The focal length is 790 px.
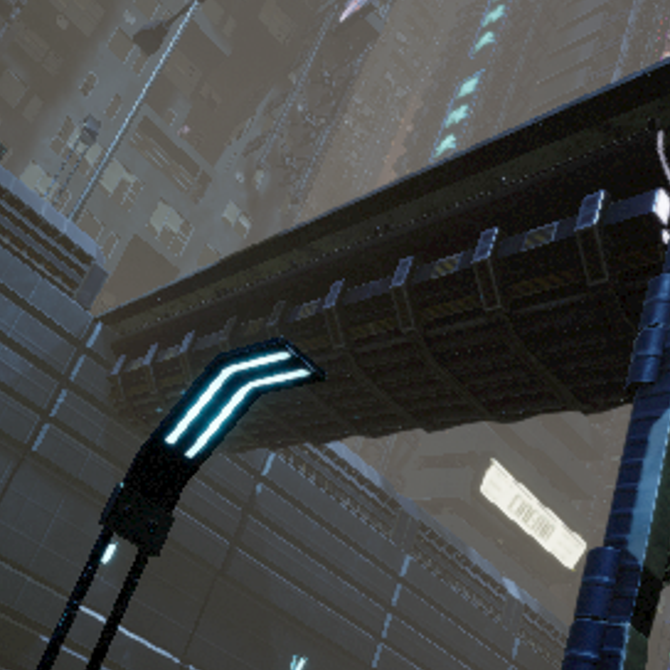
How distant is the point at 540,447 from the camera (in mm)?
51873

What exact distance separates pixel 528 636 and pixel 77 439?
1896 cm

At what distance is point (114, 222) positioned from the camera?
3558 cm

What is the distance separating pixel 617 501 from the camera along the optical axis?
298 inches

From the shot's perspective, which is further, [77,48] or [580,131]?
[77,48]

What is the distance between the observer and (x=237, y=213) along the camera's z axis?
135ft

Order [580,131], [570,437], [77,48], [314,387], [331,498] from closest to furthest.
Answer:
[580,131] → [314,387] → [331,498] → [77,48] → [570,437]

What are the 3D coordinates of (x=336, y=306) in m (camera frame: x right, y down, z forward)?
(-0.07, -0.39, 12.62)

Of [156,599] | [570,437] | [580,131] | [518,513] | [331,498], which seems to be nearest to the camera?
[580,131]

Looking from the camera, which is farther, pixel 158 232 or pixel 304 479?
pixel 158 232

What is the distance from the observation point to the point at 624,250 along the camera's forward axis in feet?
32.7

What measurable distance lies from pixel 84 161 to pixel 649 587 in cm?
3300

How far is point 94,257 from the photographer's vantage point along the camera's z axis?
61.4 feet

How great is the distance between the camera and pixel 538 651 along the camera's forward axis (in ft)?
94.2

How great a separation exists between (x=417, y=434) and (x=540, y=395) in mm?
38625

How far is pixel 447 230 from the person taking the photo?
11759 millimetres

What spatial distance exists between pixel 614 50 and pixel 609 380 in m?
62.3

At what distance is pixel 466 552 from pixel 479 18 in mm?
59353

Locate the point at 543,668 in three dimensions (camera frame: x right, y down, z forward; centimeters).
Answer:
(684, 1142, 2786)

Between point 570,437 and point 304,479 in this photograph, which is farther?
point 570,437

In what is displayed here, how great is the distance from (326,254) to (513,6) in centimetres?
6523

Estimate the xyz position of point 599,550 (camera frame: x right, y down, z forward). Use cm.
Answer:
(218, 188, 725)

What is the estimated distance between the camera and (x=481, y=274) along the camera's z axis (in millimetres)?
10906
